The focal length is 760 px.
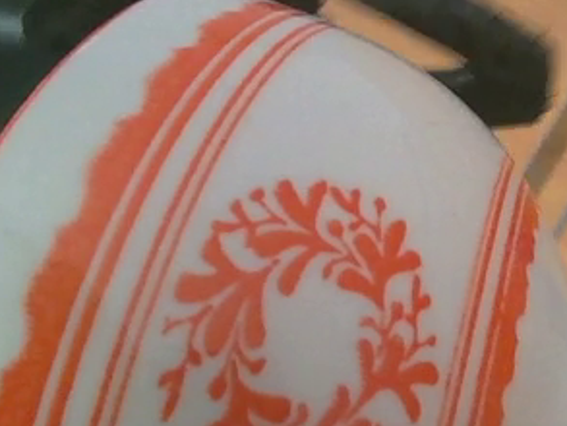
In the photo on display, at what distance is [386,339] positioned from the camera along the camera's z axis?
61mm

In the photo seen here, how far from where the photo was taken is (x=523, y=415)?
6.4 cm

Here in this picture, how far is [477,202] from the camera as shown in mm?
70

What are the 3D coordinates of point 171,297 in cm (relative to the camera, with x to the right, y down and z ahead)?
(-0.8, 0.6, 5.8)

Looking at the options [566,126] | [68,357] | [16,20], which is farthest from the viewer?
[566,126]

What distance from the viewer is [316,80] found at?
2.80 inches

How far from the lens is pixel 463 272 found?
0.215 feet

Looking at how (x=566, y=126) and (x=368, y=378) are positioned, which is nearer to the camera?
(x=368, y=378)

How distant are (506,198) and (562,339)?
14mm

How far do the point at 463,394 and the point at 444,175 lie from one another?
2.0cm

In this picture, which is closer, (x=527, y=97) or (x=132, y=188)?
(x=132, y=188)

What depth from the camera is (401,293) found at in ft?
0.21

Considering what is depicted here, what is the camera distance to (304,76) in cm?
7.1

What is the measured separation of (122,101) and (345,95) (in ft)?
0.07

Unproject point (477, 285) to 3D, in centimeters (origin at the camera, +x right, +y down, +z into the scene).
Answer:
(1.7, 0.6, 6.6)

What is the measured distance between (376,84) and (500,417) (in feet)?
0.11

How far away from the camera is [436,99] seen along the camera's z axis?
0.255 feet

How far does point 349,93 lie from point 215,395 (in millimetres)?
31

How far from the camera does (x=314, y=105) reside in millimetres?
69

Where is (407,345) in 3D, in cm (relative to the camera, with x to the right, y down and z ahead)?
(1.0, 1.1, 6.1)

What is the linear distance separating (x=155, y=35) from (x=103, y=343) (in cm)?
3.0

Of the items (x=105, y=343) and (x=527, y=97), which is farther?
(x=527, y=97)

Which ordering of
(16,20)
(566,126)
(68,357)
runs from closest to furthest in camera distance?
(68,357)
(16,20)
(566,126)
